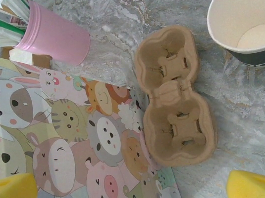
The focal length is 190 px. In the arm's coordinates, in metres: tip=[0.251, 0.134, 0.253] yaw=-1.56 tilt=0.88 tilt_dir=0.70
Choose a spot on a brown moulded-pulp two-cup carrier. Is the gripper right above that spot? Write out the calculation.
Brown moulded-pulp two-cup carrier: at (175, 100)
Going straight down, the gripper lands at: (231, 155)
Gap right in the picture ≈ -0.058 m
Gap up in the picture ≈ 0.083 m
Picture right, in the arm's axes = (cos(yaw), sin(yaw)) = (cos(-1.56), sin(-1.56)) = (0.011, -1.000)
Picture up, in the arm's axes = (-sin(yaw), cos(yaw)) = (1.000, 0.011)
Move = gap right × picture right + gap up × picture up = -0.058 × (0.011, -1.000) + 0.083 × (1.000, 0.011) = (0.082, 0.059) m
Target = tip + move = (0.251, 0.134) + (0.082, 0.059) = (0.333, 0.193) m
Length of the move = √(0.082² + 0.059²) = 0.101 m
Lined up (within 0.02 m)? 0.101 ≥ 0.02, so no
